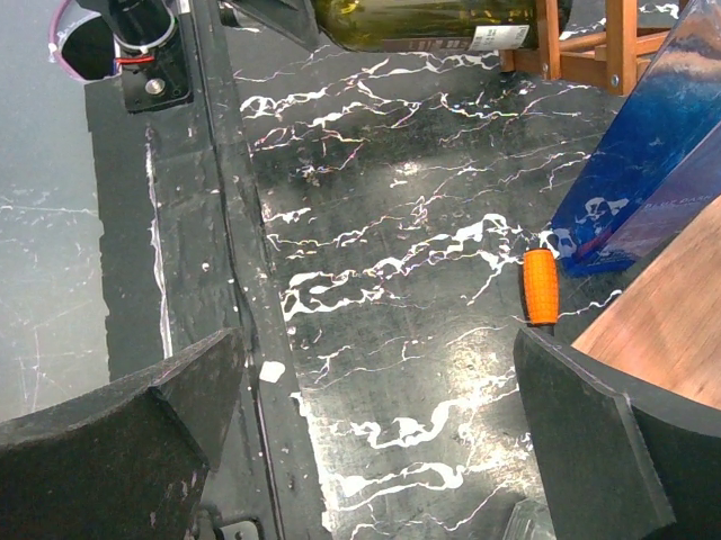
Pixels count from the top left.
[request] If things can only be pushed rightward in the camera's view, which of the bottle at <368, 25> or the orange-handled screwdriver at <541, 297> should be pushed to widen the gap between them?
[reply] the orange-handled screwdriver
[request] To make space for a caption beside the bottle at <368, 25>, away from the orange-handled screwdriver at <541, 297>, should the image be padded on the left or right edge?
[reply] left
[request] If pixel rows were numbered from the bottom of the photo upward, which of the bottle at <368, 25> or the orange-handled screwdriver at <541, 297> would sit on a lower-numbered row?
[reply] the orange-handled screwdriver
